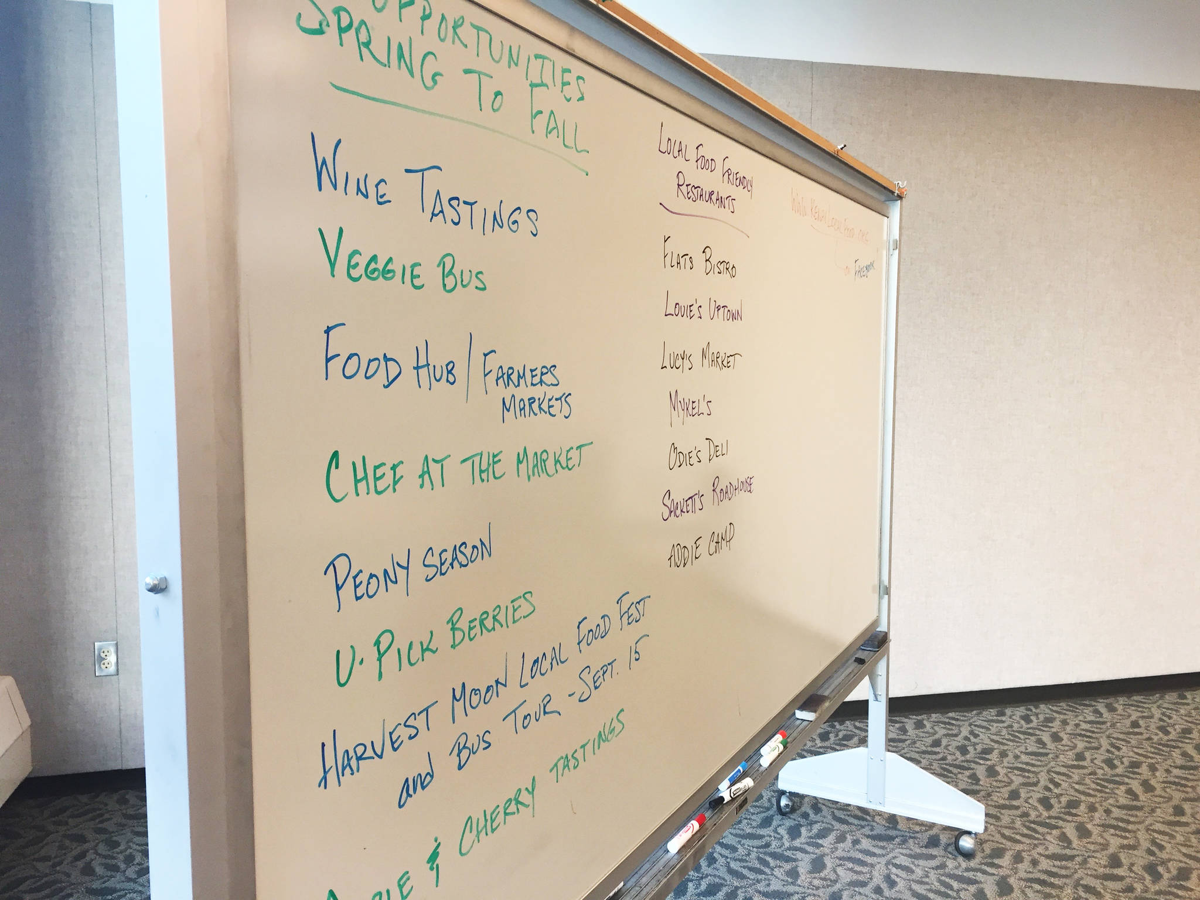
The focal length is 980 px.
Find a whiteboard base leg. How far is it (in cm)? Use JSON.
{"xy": [896, 790], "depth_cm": 280.0}
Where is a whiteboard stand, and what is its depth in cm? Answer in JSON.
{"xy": [873, 759], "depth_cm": 278.4}
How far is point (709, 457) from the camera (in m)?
1.774
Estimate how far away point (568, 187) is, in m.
1.458
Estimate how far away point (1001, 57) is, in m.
3.260
